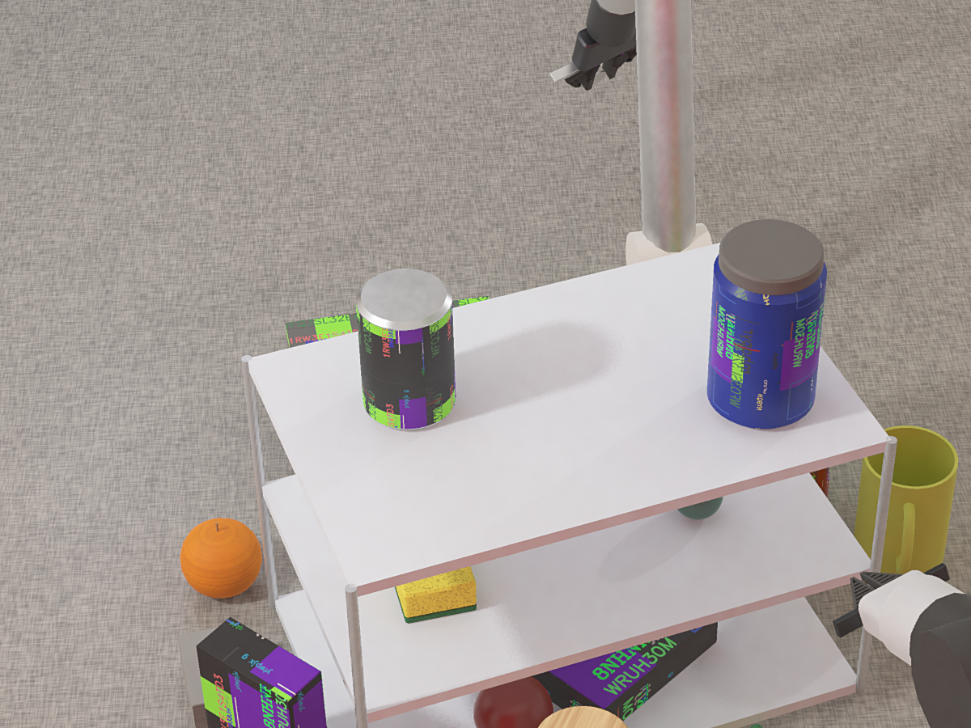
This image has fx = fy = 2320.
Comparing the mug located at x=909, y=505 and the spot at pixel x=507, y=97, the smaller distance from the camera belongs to the mug located at x=909, y=505.
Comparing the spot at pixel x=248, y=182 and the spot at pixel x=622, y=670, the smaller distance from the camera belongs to the spot at pixel x=622, y=670.
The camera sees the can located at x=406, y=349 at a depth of 1.8 m.
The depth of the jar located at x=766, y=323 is 1.7 m.
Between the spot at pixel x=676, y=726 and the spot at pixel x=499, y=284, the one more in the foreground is the spot at pixel x=676, y=726.
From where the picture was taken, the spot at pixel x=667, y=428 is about 1.8 m away.
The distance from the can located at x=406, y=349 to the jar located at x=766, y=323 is 0.3 m.
